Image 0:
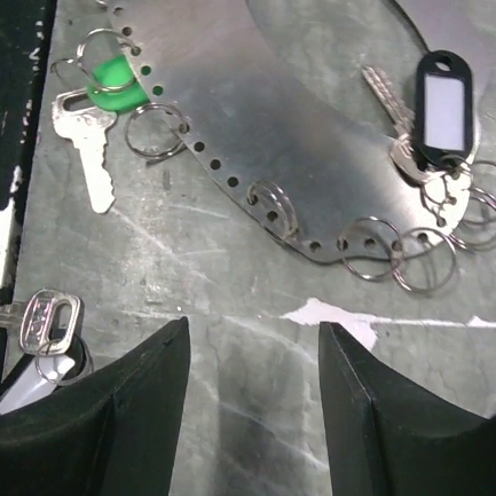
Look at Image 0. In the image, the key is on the left.
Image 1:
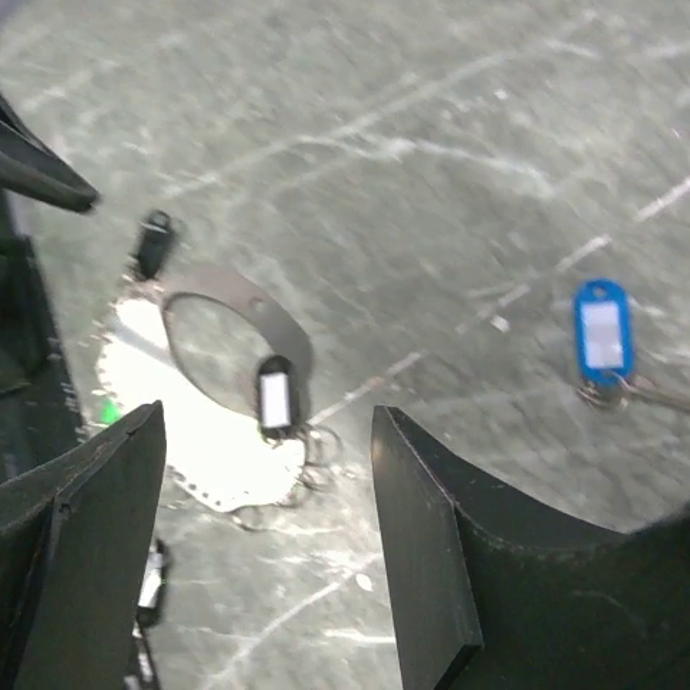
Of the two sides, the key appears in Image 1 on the right.
